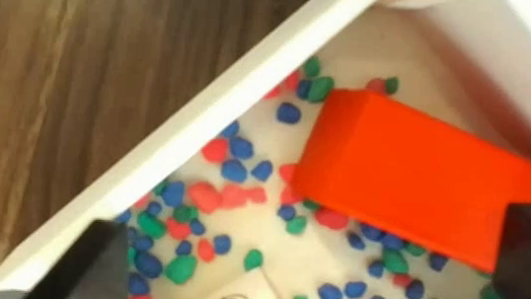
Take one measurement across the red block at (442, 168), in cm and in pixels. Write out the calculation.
True span ≈ 3.0 cm
Edges: (408, 241), (462, 129)
Span in pixels = √((462 - 408)² + (241 - 129)²) = 124 px
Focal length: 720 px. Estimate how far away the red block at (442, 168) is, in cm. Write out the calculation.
Distance from the camera = focal length × true span / span in pixels = 720 × 3.0 / 124 = 17.4 cm
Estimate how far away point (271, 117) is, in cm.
20.3
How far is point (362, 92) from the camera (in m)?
0.178
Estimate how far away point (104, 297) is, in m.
0.136
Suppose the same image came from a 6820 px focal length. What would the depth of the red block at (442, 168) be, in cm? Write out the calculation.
Distance from the camera = focal length × true span / span in pixels = 6820 × 3.0 / 124 = 165.0 cm
